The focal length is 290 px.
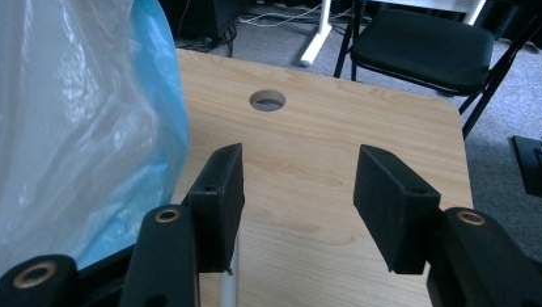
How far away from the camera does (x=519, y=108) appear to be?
51.87 inches

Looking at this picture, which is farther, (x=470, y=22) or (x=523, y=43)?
(x=470, y=22)

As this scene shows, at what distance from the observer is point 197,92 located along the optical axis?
0.407 m

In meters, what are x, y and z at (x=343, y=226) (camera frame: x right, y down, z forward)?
(0.068, 0.068, 0.265)

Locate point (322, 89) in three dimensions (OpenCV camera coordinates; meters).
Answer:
(0.075, -0.091, 0.410)

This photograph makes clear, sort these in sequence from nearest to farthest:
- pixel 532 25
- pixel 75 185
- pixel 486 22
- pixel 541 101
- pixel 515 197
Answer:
pixel 75 185
pixel 532 25
pixel 515 197
pixel 541 101
pixel 486 22

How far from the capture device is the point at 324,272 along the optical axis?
0.778ft

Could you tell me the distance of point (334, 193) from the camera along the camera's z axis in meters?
0.290

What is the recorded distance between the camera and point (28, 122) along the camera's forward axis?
85 millimetres

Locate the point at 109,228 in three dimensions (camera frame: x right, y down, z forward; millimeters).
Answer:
(-61, 28, 107)

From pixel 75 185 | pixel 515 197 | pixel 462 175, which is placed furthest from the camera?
pixel 515 197

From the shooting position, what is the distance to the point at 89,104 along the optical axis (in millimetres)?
93

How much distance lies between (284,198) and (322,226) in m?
0.046

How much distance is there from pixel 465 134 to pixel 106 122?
3.067ft

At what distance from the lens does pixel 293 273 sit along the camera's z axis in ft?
0.777

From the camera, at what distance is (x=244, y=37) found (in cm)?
178.0

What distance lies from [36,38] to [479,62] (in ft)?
3.172

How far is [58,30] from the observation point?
8.9 centimetres

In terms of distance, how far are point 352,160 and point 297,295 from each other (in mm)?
158

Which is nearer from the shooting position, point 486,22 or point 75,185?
point 75,185

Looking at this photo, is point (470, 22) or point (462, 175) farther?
point (470, 22)

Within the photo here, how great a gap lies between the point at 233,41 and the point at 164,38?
1.721 m
